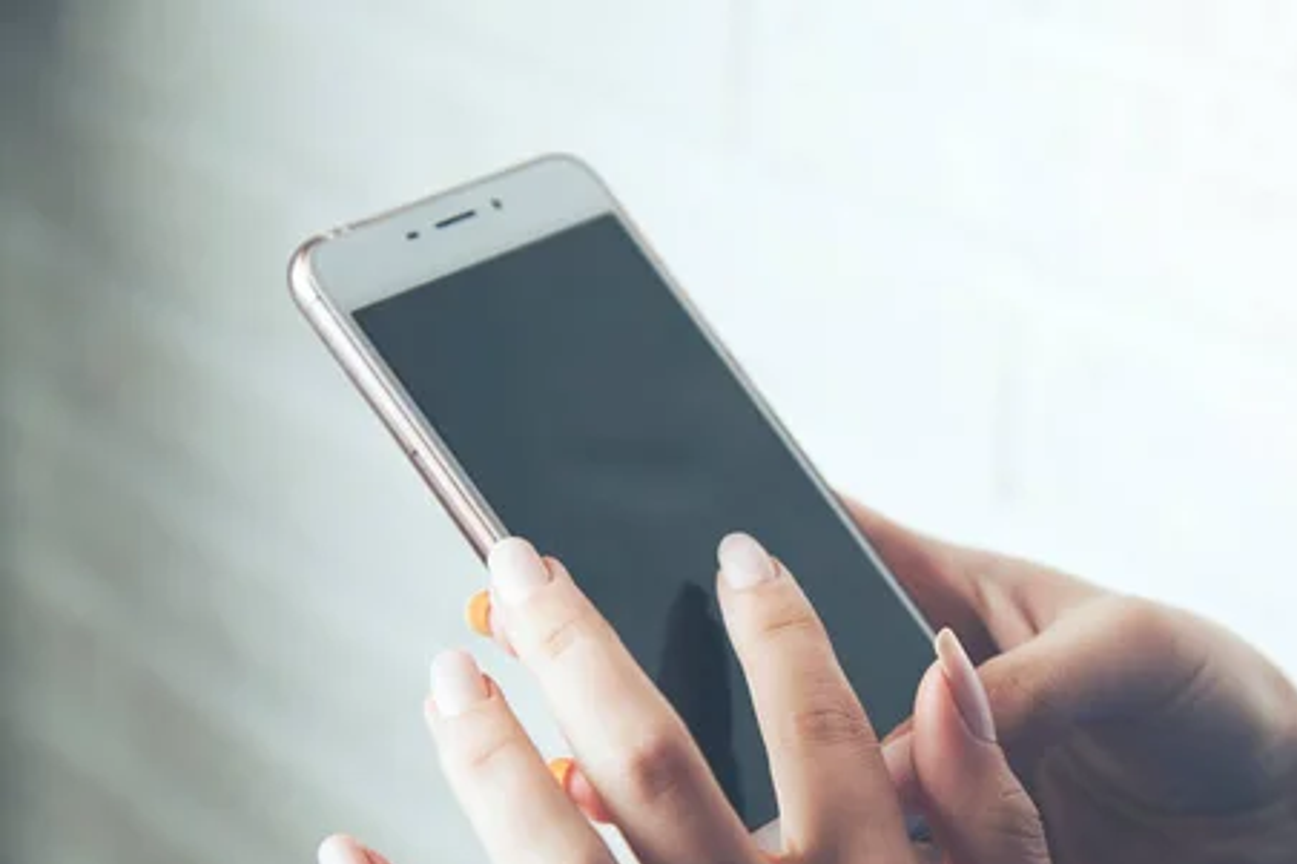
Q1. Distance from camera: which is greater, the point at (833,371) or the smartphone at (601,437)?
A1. The point at (833,371).

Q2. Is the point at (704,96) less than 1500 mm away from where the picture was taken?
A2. Yes.

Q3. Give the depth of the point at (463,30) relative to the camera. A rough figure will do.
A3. Roughly 72 cm.

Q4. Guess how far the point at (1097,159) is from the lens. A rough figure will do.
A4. Roughly 59 cm.

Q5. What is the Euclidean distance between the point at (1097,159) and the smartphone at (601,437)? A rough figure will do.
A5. Roughly 13 cm.

